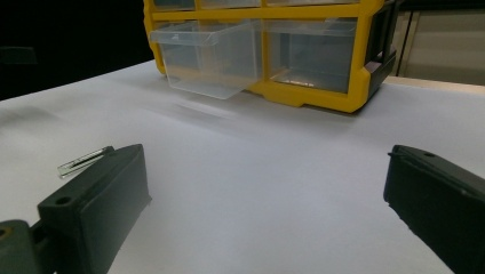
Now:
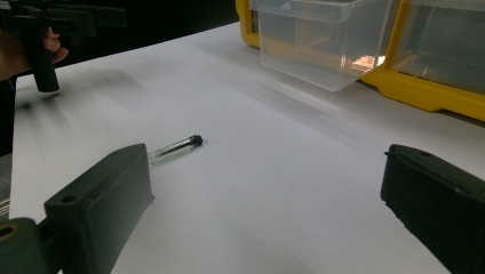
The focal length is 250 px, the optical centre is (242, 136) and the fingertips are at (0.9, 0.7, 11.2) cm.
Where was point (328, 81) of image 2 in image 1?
[220, 92]
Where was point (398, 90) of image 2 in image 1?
[276, 95]
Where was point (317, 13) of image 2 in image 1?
[195, 40]
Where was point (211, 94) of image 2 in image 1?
[125, 116]
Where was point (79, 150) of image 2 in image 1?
out of view
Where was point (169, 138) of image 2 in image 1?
[83, 153]
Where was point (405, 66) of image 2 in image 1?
[280, 77]
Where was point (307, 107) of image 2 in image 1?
[208, 116]
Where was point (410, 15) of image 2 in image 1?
[273, 40]
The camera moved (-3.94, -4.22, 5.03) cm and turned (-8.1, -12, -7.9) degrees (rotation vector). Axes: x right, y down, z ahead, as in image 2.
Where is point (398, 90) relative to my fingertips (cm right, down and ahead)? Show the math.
In image 1: (276, 95)
Lens distortion: small
Without the rotation = (276, 95) rotated by (8.1, 12, 7.9) degrees = (342, 64)
Parallax in x = 342 - 398 = -56 px
Pixels from centre = 342 - 242 = 100 px
Depth = (focal length · move right - pixels from centre · move ahead) / parallax = (250 · (-3.94) - 100 · 5.03) / (-56) = (-985 - 503) / (-56) = -1488 / (-56) = 26.6 cm
Right of the camera ≈ 16.8 cm
Down from the camera ≈ -5.0 cm
From the fingertips = (right, down, depth) - fingertips = (16.8, -5.0, 26.6) - (0.9, 0.7, 11.2) = (15.9, -5.7, 15.4) cm
Is that point where the fingertips would close? no
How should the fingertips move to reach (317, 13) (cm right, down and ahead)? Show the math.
In image 1: (195, 40)
Lens distortion: small
Without the rotation = (195, 40) rotated by (8.1, 12, 7.9) degrees = (263, -4)
Parallax in x = 263 - 317 = -54 px
Pixels from centre = 263 - 242 = 21 px
Depth = (focal length · move right - pixels from centre · move ahead) / parallax = (250 · (-3.94) - 21 · 5.03) / (-54) = (-985 - 105.63) / (-54) = -1090.63 / (-54) = 20.2 cm
Right of the camera ≈ 6.1 cm
Down from the camera ≈ -10.1 cm
From the fingertips = (right, down, depth) - fingertips = (6.1, -10.1, 20.2) - (0.9, 0.7, 11.2) = (5.2, -10.8, 9.0) cm
Is that point where the fingertips would close? no
